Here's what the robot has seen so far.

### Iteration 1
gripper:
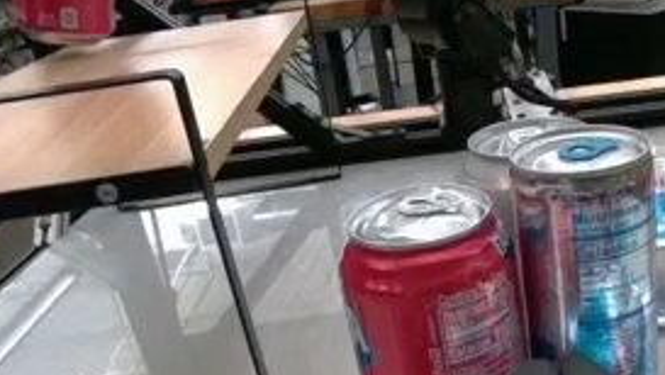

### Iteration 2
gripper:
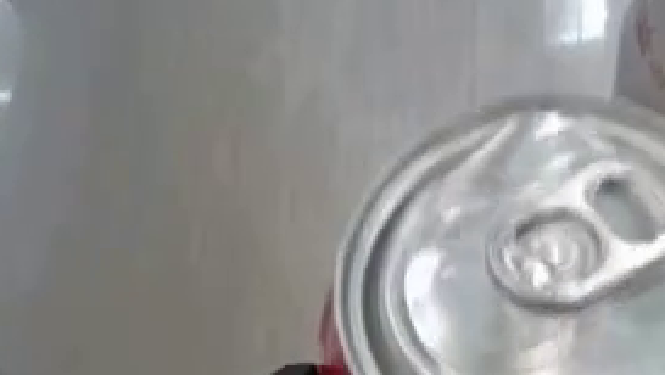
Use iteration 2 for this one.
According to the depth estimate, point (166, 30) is 33.7 centimetres from the camera.
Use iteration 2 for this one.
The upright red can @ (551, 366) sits 8.3 centimetres from the camera.
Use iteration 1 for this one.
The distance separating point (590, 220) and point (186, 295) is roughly 36.8 centimetres.
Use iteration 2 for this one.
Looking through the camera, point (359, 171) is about 27.4 centimetres away.
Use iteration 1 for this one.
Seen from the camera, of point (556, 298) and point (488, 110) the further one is point (488, 110).
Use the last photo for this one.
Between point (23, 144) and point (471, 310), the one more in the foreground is point (471, 310).
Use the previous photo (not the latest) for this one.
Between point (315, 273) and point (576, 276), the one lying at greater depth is point (315, 273).
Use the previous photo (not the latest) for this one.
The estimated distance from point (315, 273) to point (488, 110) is 27.2 centimetres.
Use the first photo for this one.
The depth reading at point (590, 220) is 26.1 centimetres.
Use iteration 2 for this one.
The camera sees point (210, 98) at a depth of 31.0 centimetres.
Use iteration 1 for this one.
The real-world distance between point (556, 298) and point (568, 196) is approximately 3.9 centimetres.
